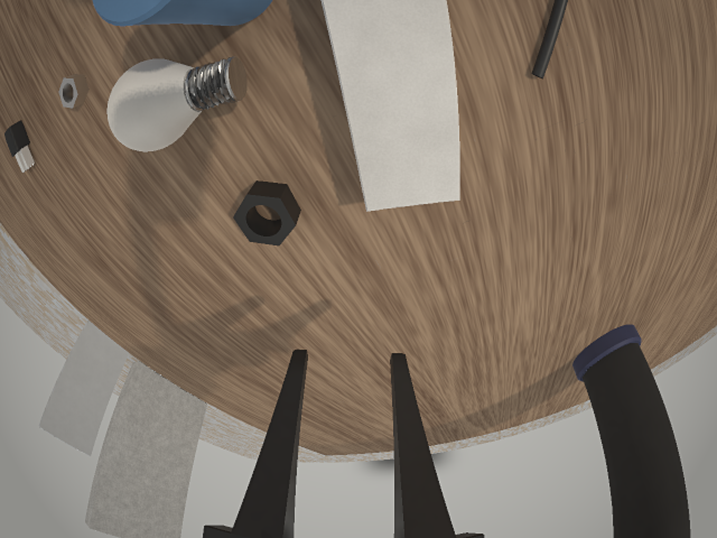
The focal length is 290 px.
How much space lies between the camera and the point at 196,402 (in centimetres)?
217.7

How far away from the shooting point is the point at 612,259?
14.8 cm

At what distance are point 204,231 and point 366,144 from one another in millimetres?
102

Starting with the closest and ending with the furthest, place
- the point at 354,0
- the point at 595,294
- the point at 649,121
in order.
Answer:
the point at 354,0 → the point at 649,121 → the point at 595,294

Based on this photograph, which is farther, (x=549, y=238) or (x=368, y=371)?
(x=368, y=371)

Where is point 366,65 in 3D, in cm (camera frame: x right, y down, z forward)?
(0.3, -6.2, 7.3)

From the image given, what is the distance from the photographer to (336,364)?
0.233 metres

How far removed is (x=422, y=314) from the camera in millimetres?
185

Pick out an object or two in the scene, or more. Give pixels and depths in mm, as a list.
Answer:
- block [399, 98]: 80 mm
- bulb [169, 99]: 68 mm
- nut [264, 225]: 132 mm

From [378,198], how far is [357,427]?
36.2 centimetres

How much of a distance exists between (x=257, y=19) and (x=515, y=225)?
0.499 ft

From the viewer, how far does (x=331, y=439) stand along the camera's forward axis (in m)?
0.427

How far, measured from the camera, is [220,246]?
5.83 inches

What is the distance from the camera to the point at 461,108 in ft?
0.320

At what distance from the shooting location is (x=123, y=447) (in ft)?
4.393

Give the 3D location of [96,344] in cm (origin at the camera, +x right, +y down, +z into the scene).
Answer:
(-156.8, 45.3, 117.8)

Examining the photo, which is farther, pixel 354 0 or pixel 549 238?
pixel 549 238

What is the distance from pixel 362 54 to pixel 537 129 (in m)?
0.083
